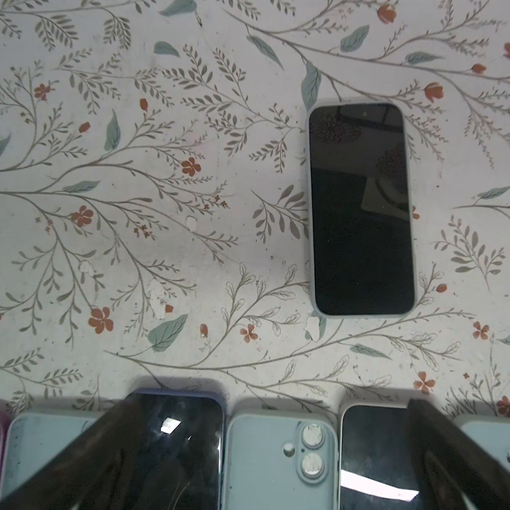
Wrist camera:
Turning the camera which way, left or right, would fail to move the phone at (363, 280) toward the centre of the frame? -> left
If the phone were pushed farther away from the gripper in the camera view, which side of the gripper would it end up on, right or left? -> right
